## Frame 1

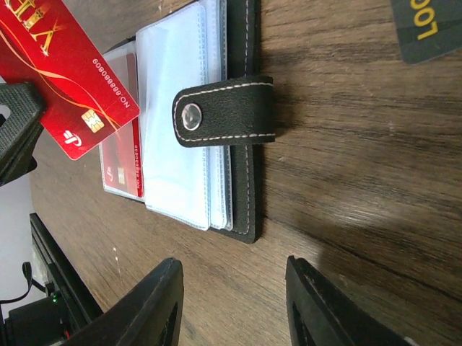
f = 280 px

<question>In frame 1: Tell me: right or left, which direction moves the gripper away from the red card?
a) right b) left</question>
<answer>a</answer>
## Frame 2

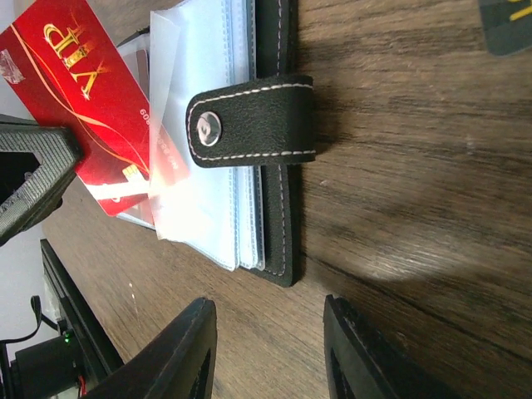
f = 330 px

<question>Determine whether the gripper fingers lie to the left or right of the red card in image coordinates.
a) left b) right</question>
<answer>b</answer>
